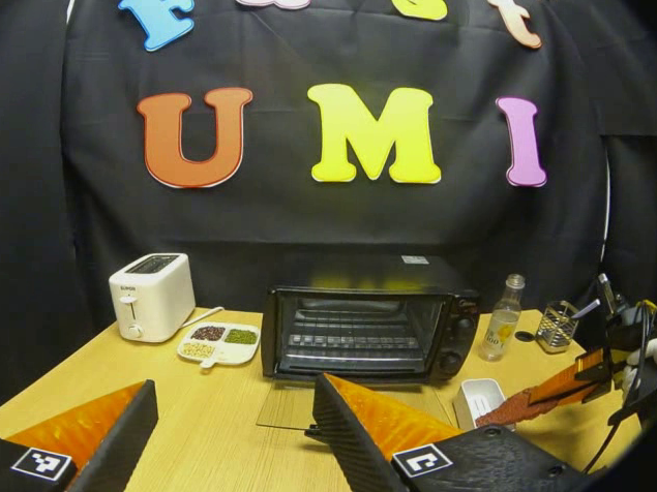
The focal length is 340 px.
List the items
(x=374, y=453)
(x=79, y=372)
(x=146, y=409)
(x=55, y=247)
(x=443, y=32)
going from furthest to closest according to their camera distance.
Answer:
(x=443, y=32)
(x=55, y=247)
(x=79, y=372)
(x=146, y=409)
(x=374, y=453)

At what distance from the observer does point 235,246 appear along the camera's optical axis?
775 millimetres

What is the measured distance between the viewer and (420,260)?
2.007 feet

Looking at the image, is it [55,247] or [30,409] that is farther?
[55,247]

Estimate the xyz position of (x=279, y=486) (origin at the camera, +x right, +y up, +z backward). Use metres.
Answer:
(-0.029, -0.311, -0.282)

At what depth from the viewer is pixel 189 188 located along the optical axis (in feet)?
2.431

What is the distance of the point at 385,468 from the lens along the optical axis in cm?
7.4

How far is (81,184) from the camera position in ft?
2.158

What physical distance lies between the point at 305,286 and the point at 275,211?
1.245ft

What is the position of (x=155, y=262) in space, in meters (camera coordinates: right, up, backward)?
(-0.357, -0.039, -0.620)

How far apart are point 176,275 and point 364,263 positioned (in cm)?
36.9

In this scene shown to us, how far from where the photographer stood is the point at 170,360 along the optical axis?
0.509 metres

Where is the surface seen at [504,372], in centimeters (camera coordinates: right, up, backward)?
(34.3, -25.3, -50.8)

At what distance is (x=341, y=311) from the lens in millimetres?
664

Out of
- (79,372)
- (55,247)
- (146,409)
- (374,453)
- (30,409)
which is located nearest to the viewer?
(374,453)

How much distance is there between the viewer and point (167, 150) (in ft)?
2.323

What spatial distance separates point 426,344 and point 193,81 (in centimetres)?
84.0

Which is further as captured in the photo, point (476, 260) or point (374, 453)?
point (476, 260)

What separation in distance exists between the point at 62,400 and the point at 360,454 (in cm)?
50.2

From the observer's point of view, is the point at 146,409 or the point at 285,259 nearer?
the point at 146,409

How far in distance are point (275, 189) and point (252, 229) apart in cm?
12.5

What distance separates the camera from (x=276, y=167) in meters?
0.776

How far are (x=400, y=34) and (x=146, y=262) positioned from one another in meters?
0.941
